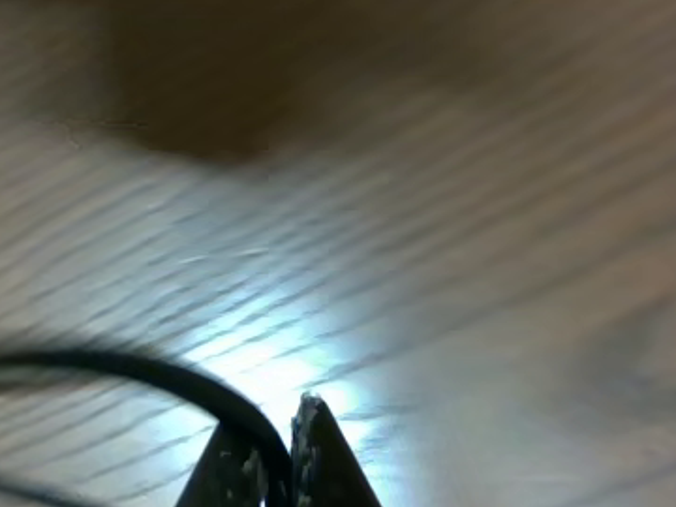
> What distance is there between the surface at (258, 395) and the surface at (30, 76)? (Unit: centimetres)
9.8 centimeters.
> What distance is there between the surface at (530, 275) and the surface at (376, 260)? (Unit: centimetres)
4.1 centimeters.
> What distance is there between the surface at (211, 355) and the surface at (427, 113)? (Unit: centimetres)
8.1 centimeters.
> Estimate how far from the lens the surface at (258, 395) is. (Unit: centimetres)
16.3 centimeters.
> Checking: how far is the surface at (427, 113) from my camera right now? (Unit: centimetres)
14.7 centimeters.
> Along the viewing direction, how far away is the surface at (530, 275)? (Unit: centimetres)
16.4 centimeters.
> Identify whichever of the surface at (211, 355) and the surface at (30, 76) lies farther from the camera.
The surface at (211, 355).
